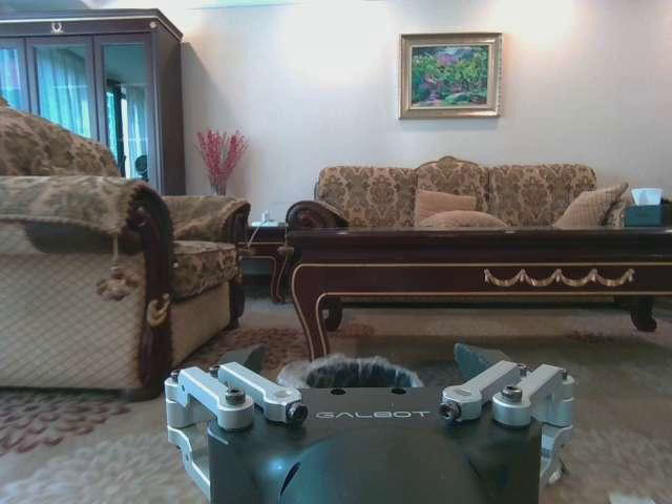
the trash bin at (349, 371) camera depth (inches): 33.1
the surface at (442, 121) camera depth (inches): 135.3
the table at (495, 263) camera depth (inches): 51.3
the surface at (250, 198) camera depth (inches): 139.1
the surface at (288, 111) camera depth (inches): 138.3
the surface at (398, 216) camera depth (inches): 124.0
